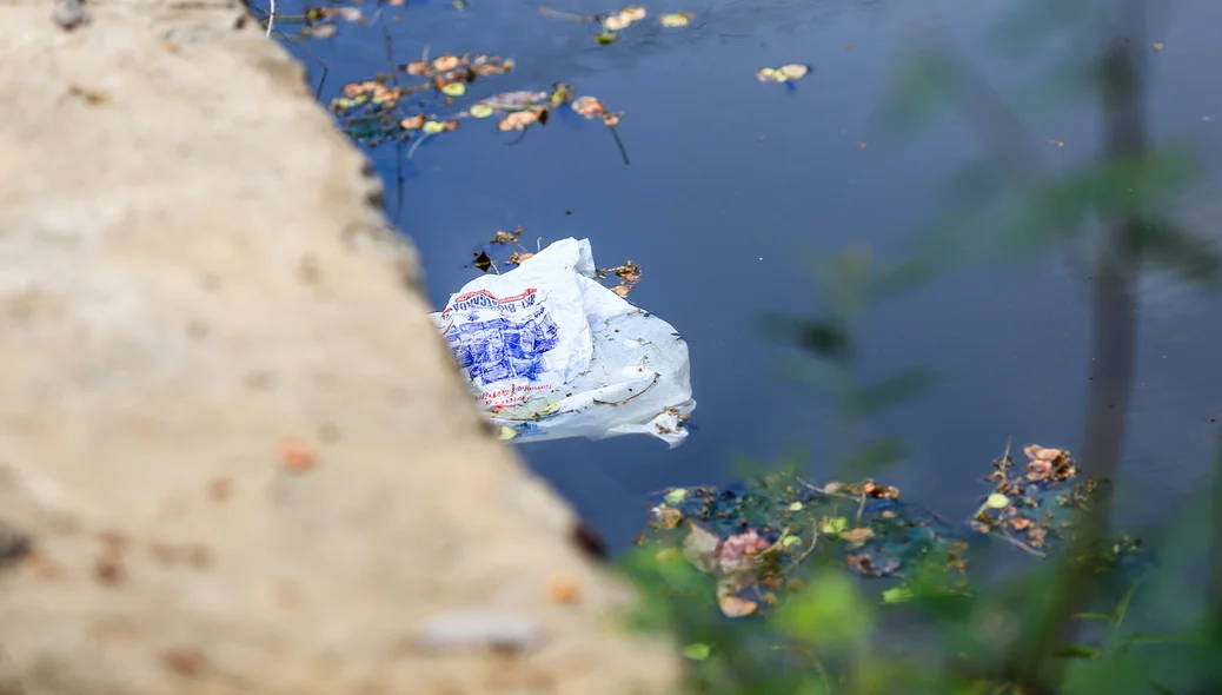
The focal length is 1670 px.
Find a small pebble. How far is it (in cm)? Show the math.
Position in the image: (479, 631)
Edges: (416, 630), (542, 631)
Span in the image = sqrt((542 - 416)^2 + (631 - 630)^2) = 126 px
Actual span: about 12.1 cm
Distance from the camera = focal length * actual span / span in the image = 1670 * 12.1 / 126 = 160.4 cm
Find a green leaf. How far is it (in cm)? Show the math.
Position in the image: (828, 613)
Edges: (774, 619), (872, 610)
Span in the image = sqrt((872 - 774)^2 + (619 - 610)^2) = 98 px
Actual span: about 8.9 cm
Distance from the camera = focal length * actual span / span in the image = 1670 * 8.9 / 98 = 151.7 cm
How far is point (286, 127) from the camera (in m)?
2.142
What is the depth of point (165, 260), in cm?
194.5
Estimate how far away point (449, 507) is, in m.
1.690
